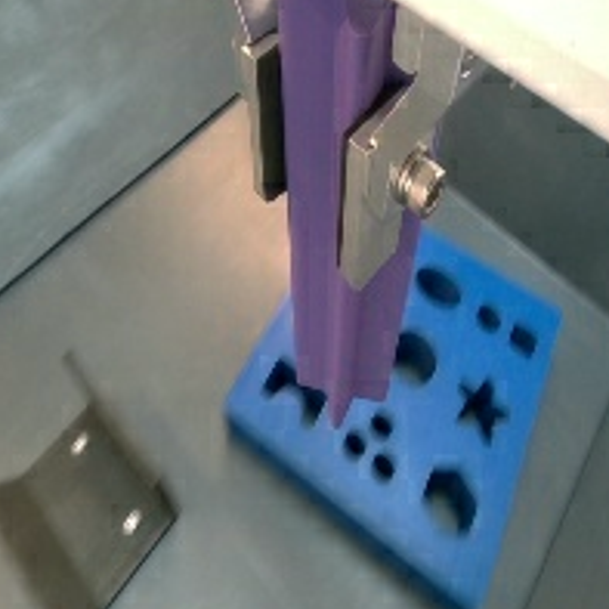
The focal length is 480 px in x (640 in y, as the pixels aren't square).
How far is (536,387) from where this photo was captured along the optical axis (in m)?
0.42

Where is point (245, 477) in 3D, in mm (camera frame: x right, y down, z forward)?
(-53, 116, 430)

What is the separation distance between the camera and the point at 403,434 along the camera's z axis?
0.40m

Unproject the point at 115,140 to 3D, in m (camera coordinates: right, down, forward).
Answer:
(-0.220, -0.144, 0.559)

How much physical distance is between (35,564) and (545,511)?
426 mm

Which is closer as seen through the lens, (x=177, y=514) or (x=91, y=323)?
(x=177, y=514)

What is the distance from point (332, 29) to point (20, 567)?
384 millimetres

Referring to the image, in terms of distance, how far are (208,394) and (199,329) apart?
2.22 inches

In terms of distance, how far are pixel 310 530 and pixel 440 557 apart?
110 mm

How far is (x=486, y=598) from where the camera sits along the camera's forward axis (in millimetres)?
394

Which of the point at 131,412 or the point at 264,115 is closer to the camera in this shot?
the point at 264,115

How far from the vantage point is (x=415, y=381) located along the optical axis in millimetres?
464

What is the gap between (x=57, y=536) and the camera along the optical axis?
396 mm

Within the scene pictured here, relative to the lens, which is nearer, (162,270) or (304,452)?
(304,452)

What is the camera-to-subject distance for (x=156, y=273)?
0.52 meters

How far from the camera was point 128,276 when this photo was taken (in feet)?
1.70

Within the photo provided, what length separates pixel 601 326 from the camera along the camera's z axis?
508mm

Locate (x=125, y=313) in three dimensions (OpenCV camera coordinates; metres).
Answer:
(-0.186, 0.007, 0.497)

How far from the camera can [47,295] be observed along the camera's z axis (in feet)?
1.66

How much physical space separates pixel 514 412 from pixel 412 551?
0.426 ft

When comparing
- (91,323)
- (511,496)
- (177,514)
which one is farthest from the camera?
(91,323)

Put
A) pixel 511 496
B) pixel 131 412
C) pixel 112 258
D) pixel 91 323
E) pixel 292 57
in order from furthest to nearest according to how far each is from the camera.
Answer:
pixel 112 258, pixel 91 323, pixel 131 412, pixel 511 496, pixel 292 57

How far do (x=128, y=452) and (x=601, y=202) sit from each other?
48.4 cm
